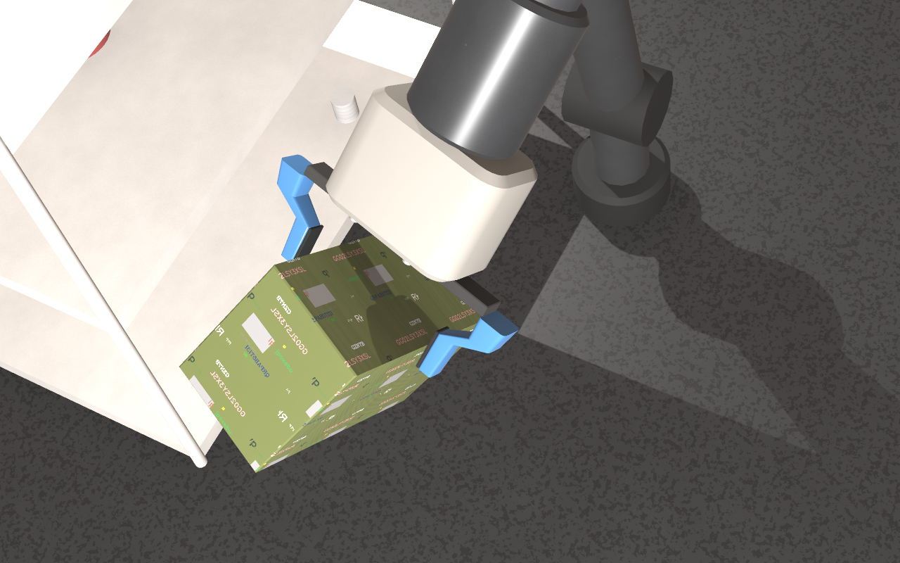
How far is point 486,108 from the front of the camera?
2.157 feet

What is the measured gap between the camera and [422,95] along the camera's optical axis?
0.669 metres

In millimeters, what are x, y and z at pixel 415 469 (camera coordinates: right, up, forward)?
(-24, -127, 1019)

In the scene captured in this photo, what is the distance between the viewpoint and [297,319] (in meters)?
0.676

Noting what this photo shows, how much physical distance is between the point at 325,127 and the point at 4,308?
0.275 metres

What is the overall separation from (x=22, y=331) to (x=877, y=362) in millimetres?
606

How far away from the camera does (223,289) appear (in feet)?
3.593

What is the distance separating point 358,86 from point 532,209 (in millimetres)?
176

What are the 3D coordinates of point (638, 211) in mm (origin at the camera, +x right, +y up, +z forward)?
(134, 50, 1077)

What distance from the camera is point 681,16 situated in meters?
1.189

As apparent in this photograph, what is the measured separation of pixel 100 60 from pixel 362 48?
0.267 meters

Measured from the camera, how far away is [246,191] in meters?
1.138

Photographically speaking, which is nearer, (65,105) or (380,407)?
(380,407)

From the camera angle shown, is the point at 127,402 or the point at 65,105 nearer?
the point at 65,105

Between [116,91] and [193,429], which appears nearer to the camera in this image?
[116,91]

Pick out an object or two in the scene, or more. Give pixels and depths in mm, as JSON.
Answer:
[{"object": "cap", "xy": [344, 104], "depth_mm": 1140}]

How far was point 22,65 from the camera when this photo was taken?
0.750 m

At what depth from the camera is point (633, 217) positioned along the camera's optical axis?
1083mm
